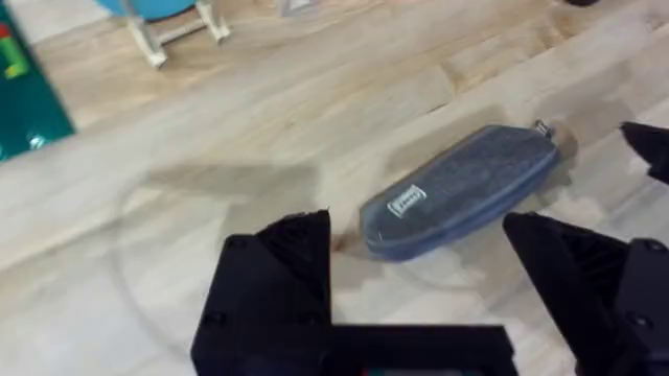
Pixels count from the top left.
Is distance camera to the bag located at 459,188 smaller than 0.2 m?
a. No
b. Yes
a
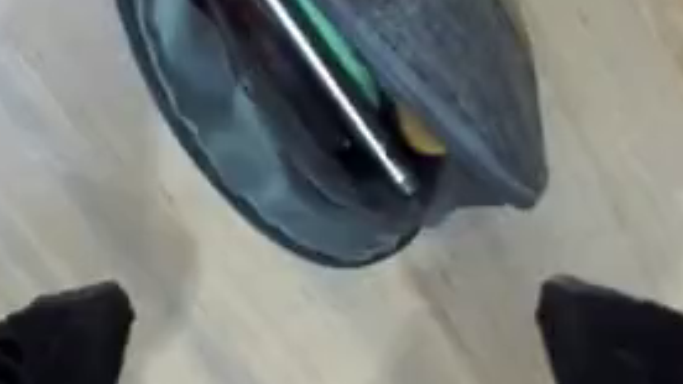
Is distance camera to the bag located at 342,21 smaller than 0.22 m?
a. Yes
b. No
b
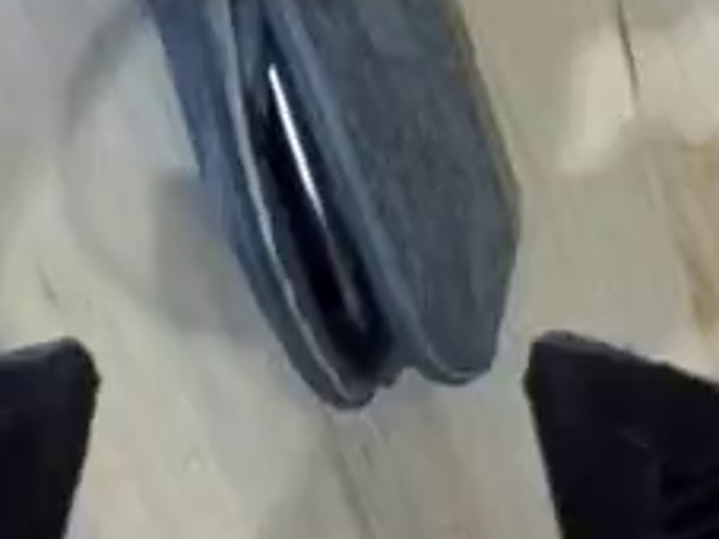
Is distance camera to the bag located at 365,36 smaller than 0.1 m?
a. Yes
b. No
b
